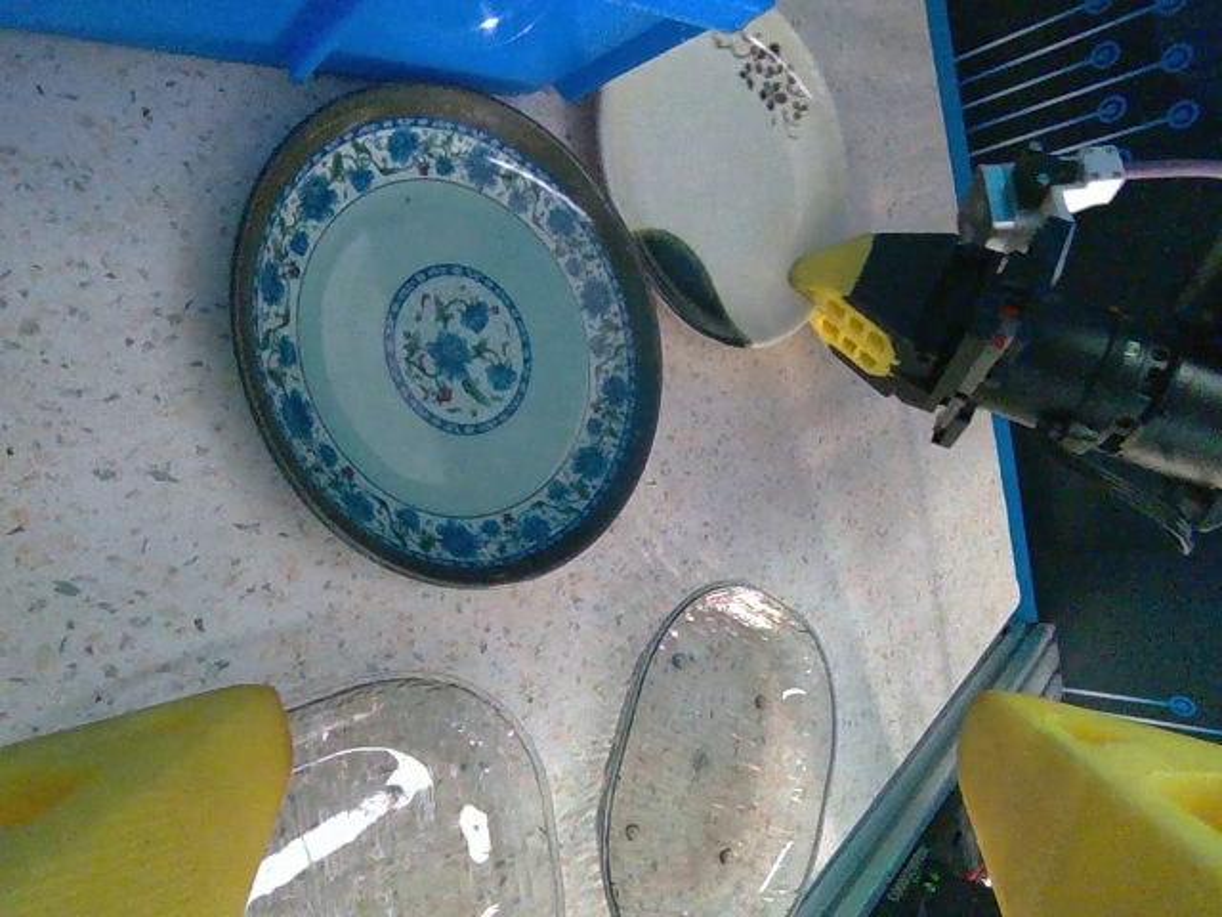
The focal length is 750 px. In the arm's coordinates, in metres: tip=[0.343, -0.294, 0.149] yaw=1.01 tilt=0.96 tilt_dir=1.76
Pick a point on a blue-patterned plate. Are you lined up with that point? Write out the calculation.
Blue-patterned plate: pixel (447, 325)
Going straight down, the gripper lands at: (237, 636)
Offset right in the image ≈ 0.055 m
Offset up in the image ≈ 0.093 m
Image right, in the arm's axes = (cos(yaw), sin(yaw)) = (cos(1.01), sin(1.01)) = (0.532, 0.847)
Image up, in the arm's axes = (-sin(yaw), cos(yaw)) = (-0.847, 0.532)
Move = offset right * image right + offset up * image up = 0.055 * (0.532, 0.847) + 0.093 * (-0.847, 0.532) = (-0.050, 0.096) m
Target = tip + move = (0.343, -0.294) + (-0.050, 0.096) = (0.293, -0.198) m
Length of the move = sqrt((-0.050)^2 + 0.096^2) = 0.108 m
Lined up (within 0.02 m)? 0.108 >= 0.02, so no
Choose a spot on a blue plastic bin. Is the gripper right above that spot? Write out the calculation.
Blue plastic bin: pixel (493, 46)
Going straight down, the gripper lands at: (237, 636)
Offset right in the image ≈ 0.045 m
Offset up in the image ≈ 0.164 m
Image right, in the arm's axes = (cos(yaw), sin(yaw)) = (cos(1.01), sin(1.01)) = (0.532, 0.847)
Image up, in the arm's axes = (-sin(yaw), cos(yaw)) = (-0.847, 0.532)
Move = offset right * image right + offset up * image up = 0.045 * (0.532, 0.847) + 0.164 * (-0.847, 0.532) = (-0.115, 0.125) m
Target = tip + move = (0.343, -0.294) + (-0.115, 0.125) = (0.228, -0.169) m
Length of the move = sqrt((-0.115)^2 + 0.125^2) = 0.170 m
Lined up (within 0.02 m)? 0.170 >= 0.02, so no
